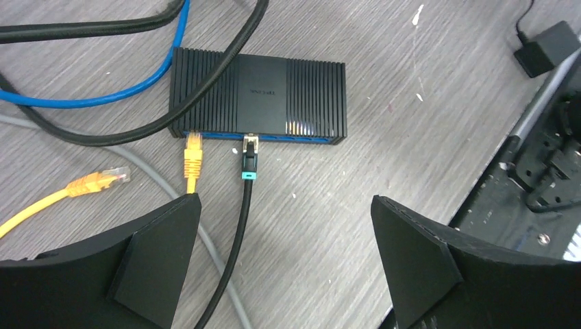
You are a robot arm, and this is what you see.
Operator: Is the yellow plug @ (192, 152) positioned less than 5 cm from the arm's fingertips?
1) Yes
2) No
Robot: 2
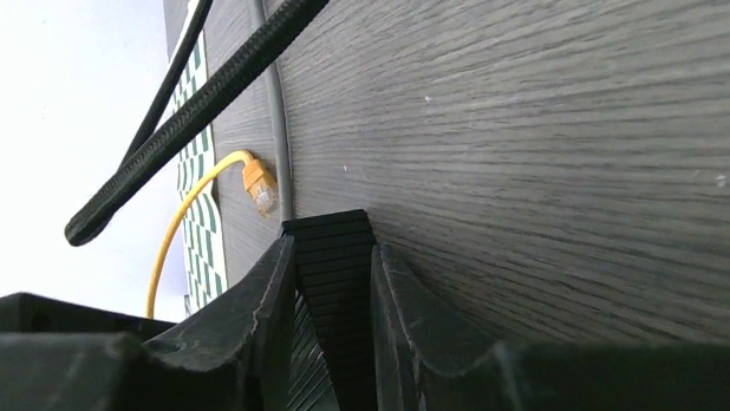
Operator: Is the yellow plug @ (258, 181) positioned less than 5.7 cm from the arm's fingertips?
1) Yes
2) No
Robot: 2
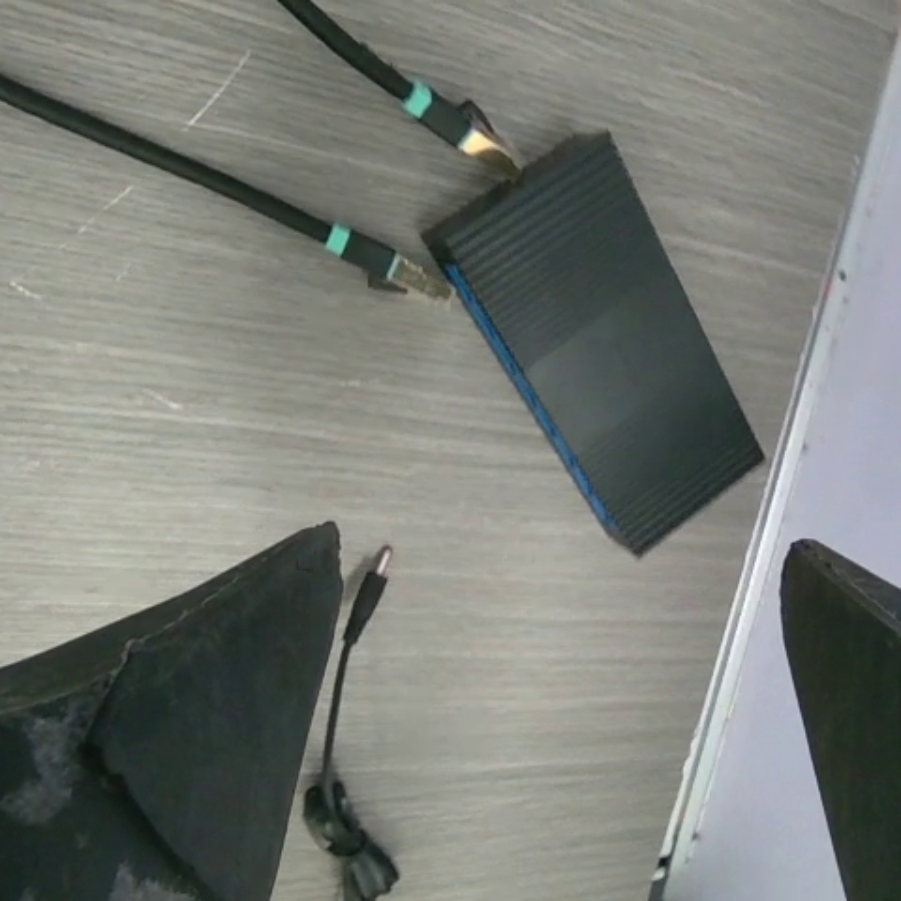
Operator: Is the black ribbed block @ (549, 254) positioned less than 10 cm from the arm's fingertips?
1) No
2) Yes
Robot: 1
